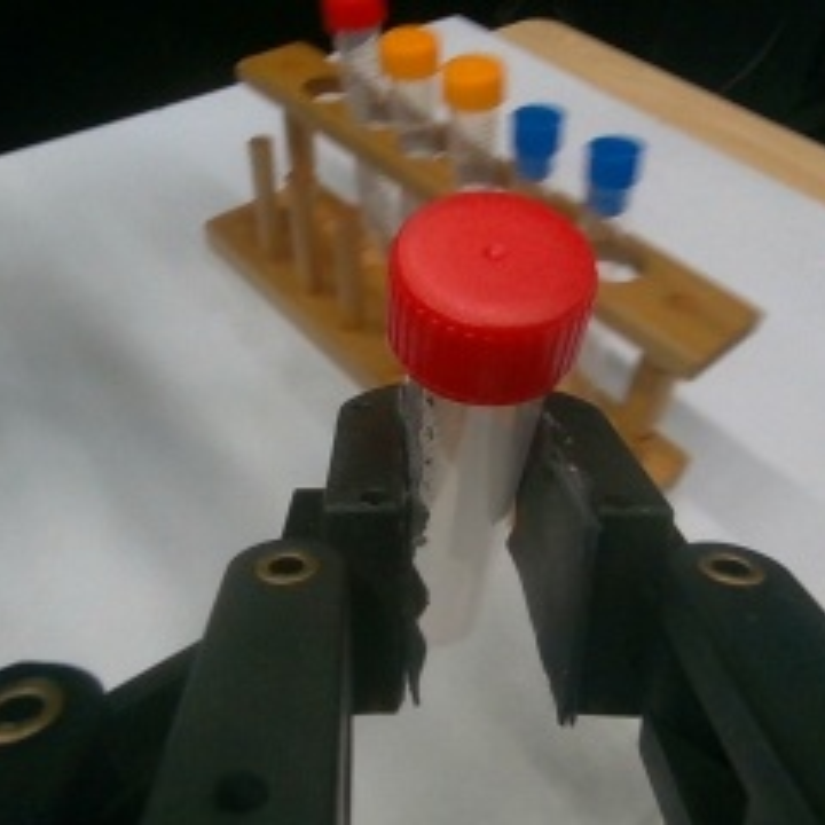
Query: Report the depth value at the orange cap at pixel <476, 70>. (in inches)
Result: Approx. 9.3 inches
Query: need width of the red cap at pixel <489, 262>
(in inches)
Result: Approx. 0.7 inches
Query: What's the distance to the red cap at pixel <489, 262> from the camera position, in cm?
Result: Approx. 6.2 centimetres
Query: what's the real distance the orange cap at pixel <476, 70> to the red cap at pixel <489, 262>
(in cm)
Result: Approx. 19.9 centimetres
